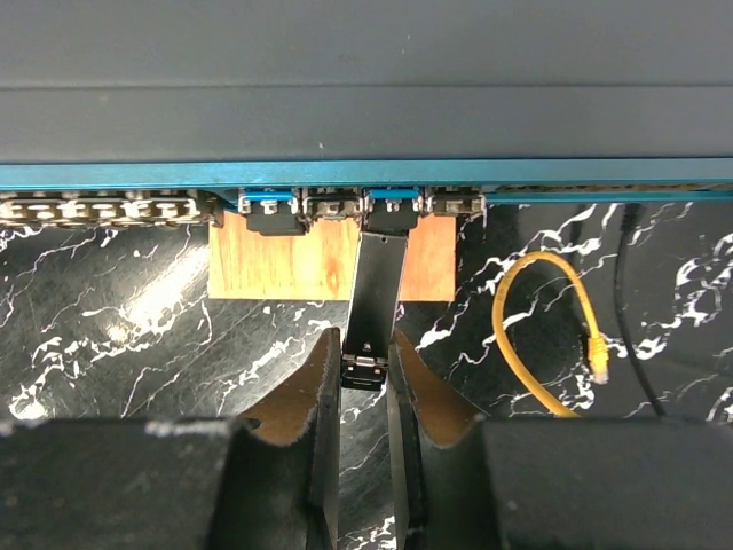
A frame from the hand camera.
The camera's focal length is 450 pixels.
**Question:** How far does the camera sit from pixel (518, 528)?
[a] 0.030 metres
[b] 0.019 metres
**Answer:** a

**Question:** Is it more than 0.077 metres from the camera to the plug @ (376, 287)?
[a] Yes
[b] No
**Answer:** a

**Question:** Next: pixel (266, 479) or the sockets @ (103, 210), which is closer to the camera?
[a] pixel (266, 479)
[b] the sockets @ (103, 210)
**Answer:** a

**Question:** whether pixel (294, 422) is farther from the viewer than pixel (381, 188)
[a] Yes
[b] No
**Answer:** b

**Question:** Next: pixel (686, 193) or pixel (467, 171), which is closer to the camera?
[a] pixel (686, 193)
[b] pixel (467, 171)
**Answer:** b

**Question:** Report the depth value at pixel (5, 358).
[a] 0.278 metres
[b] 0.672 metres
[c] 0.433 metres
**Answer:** c

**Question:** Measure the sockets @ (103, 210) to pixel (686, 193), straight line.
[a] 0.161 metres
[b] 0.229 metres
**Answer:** a

